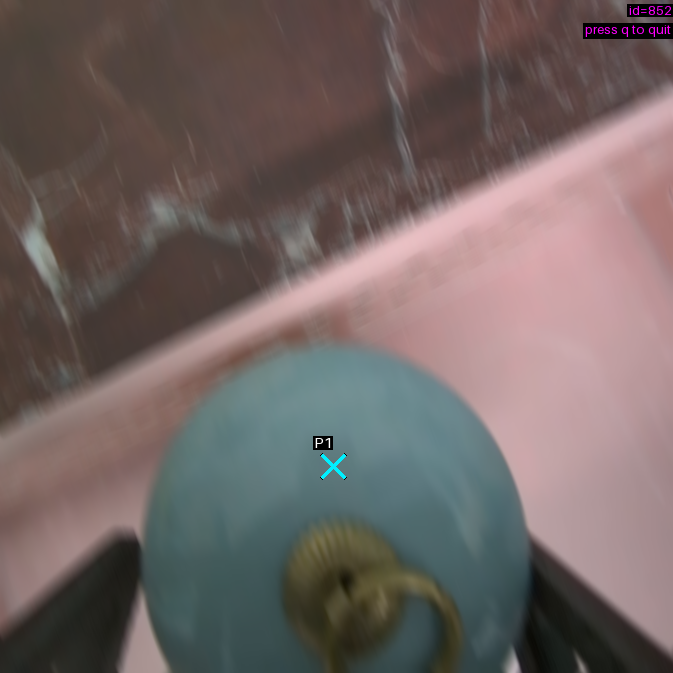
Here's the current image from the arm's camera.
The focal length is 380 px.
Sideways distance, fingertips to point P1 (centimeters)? Maybe 0.3 cm right.
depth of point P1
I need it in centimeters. It's roughly 7.1 cm from the lens.
